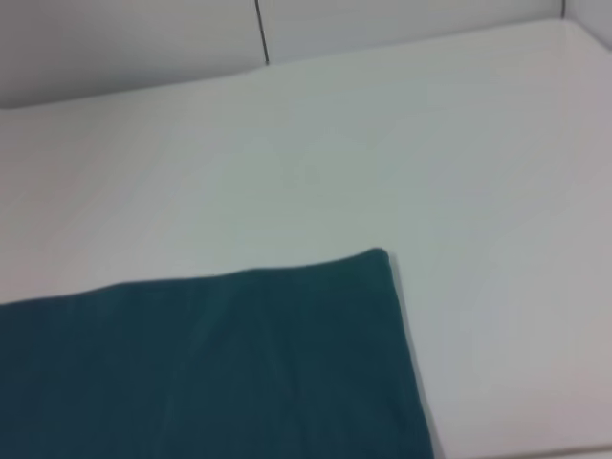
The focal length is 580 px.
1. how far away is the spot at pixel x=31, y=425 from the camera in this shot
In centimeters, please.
37 centimetres.
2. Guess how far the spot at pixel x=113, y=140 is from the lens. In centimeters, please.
68 centimetres.
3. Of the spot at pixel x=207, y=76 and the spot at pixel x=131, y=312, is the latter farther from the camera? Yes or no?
No.
